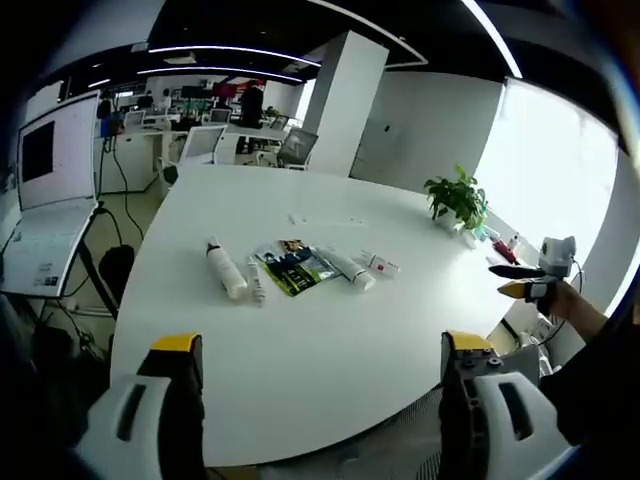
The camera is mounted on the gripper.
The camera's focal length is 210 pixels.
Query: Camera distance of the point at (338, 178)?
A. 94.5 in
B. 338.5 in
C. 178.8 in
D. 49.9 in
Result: D
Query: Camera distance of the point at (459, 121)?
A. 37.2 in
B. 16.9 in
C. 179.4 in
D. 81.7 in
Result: D
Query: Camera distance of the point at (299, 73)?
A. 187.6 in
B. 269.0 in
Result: A
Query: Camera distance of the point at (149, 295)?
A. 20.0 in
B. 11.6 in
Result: B
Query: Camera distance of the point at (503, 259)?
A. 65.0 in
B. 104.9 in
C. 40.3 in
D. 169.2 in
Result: C
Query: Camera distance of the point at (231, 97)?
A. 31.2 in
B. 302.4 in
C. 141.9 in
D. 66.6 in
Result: C
